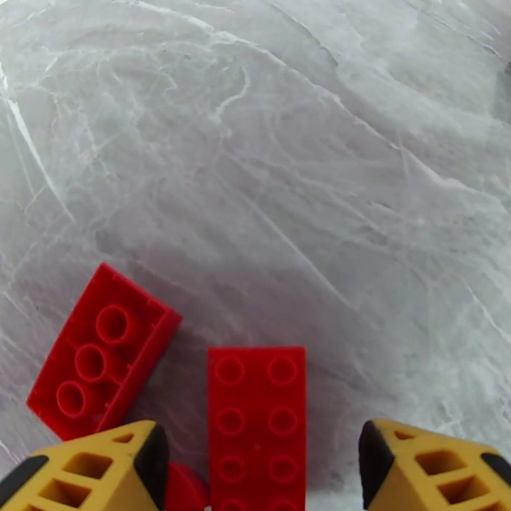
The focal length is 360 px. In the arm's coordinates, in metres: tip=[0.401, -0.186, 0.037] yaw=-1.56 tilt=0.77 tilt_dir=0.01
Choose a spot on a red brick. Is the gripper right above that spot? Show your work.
Red brick: at (256, 411)
Spot straight below the gripper: (273, 430)
Gap right in the picture: about -0.005 m
Gap up in the picture: about 0.006 m
Picture right, in the arm's axes = (cos(yaw), sin(yaw)) = (cos(-1.56), sin(-1.56)) = (0.011, -1.000)
Picture up, in the arm's axes = (-sin(yaw), cos(yaw)) = (1.000, 0.011)
Move = gap right * picture right + gap up * picture up = -0.005 * (0.011, -1.000) + 0.006 * (1.000, 0.011) = (0.006, 0.005) m
Target = tip + move = (0.401, -0.186) + (0.006, 0.005) = (0.407, -0.181) m
Length of the move = sqrt(0.006^2 + 0.005^2) = 0.008 m
Lined up (within 0.02 m)? 0.008 < 0.02, so yes
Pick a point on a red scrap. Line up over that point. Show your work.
Red scrap: at (187, 492)
Spot straight below the gripper: (273, 430)
Gap right in the picture: about -0.027 m
Gap up in the picture: about -0.024 m
Picture right, in the arm's axes = (cos(yaw), sin(yaw)) = (cos(-1.56), sin(-1.56)) = (0.011, -1.000)
Picture up, in the arm's axes = (-sin(yaw), cos(yaw)) = (1.000, 0.011)
Move = gap right * picture right + gap up * picture up = -0.027 * (0.011, -1.000) + (-0.024) * (1.000, 0.011) = (-0.024, 0.027) m
Target = tip + move = (0.401, -0.186) + (-0.024, 0.027) = (0.377, -0.159) m
Length of the move = sqrt((-0.024)^2 + 0.027^2) = 0.036 m
Already lined up (within 0.02 m)? 0.036 >= 0.02, so no
